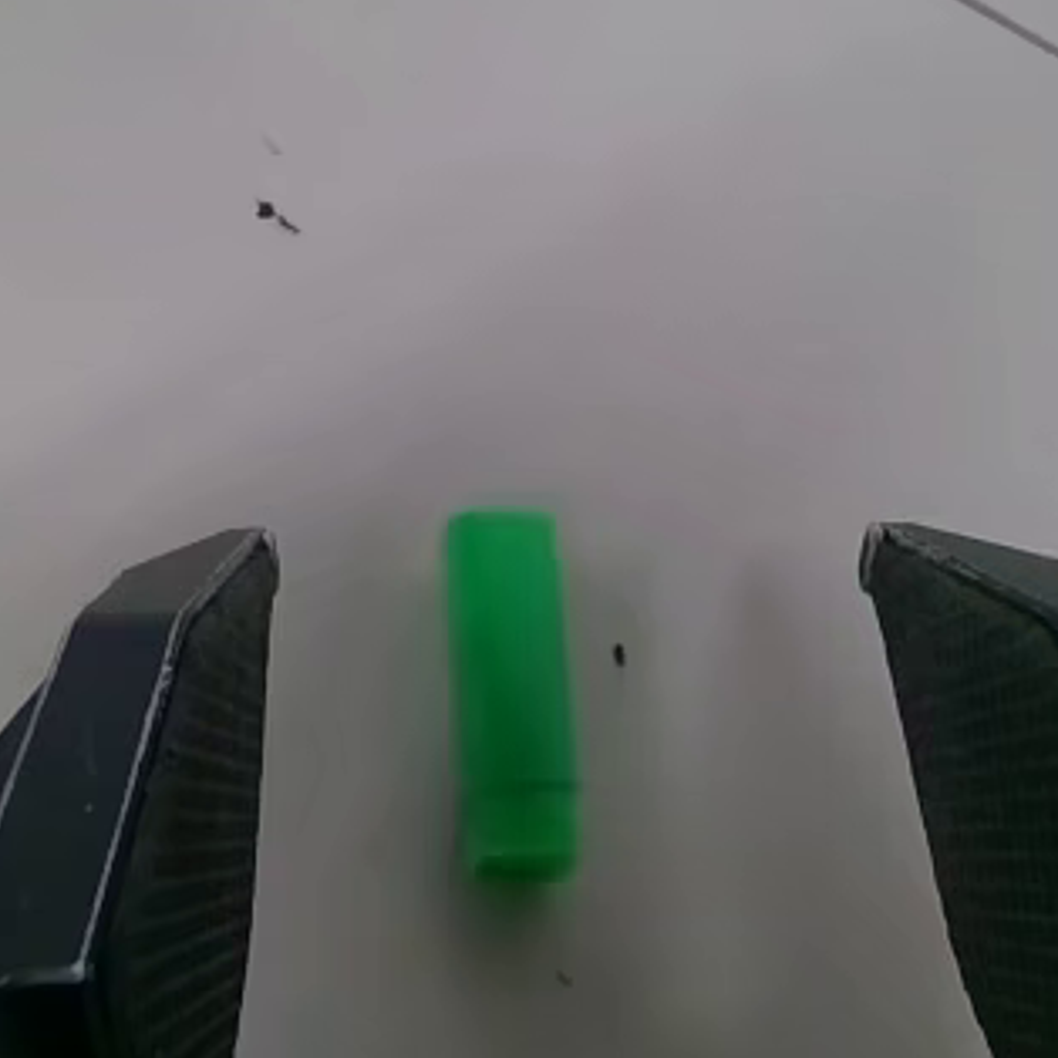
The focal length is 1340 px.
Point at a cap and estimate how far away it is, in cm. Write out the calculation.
Pixel: (513, 685)
Opposite edges: (503, 512), (522, 888)
Size in the image = sqrt((522 - 503)^2 + (888 - 512)^2) = 376 px
True size: about 3.2 cm
Distance from the camera = focal length * true size / size in the image = 1340 * 3.2 / 376 = 11.4 cm
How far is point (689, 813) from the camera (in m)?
0.11
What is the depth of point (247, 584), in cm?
8.7
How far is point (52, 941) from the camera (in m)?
0.06
